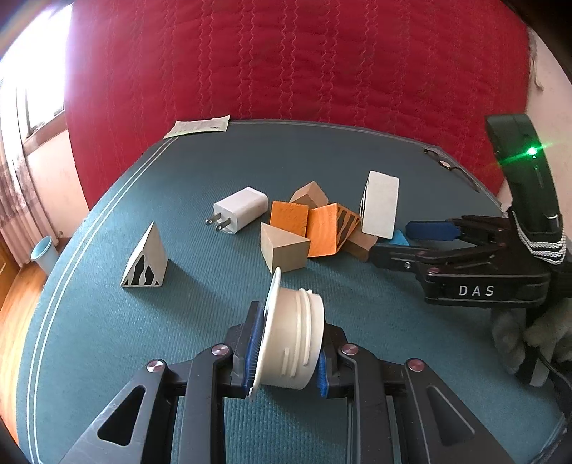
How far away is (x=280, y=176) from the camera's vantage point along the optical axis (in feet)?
0.880

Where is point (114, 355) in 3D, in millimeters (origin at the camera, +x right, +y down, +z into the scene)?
(-114, 68, 100)

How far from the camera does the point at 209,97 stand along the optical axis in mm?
437

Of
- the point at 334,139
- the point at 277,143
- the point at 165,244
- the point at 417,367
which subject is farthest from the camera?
the point at 334,139

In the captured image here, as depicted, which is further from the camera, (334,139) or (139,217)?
(334,139)

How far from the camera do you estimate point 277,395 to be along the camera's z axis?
102 mm

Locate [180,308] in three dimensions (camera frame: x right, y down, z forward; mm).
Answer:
(-72, 38, 132)

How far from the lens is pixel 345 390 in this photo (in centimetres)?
6.4

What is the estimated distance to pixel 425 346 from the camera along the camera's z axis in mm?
120

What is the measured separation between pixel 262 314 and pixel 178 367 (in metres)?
0.047

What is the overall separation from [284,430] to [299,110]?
600 millimetres

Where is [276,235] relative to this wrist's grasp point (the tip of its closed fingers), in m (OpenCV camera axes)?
(-0.008, -0.046, 0.024)

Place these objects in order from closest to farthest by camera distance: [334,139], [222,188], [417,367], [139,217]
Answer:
1. [417,367]
2. [139,217]
3. [222,188]
4. [334,139]

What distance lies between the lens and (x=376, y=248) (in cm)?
15.4

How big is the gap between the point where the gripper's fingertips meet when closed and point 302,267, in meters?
0.043

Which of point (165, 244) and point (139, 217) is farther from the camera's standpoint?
point (139, 217)

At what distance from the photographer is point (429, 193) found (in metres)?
0.281

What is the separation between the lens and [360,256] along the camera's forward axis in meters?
0.175

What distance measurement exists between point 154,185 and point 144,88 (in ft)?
1.434

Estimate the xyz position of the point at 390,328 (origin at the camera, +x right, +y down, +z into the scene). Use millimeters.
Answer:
(69, 52, 131)

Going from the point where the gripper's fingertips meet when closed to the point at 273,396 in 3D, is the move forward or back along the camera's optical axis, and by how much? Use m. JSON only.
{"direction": "back", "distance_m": 0.029}

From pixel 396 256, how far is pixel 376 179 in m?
0.078

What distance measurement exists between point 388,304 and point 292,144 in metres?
0.320

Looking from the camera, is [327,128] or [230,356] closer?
[230,356]

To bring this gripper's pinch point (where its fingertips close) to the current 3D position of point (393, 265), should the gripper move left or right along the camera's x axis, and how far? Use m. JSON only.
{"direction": "right", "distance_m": 0.074}

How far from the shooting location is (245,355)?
7.4 cm
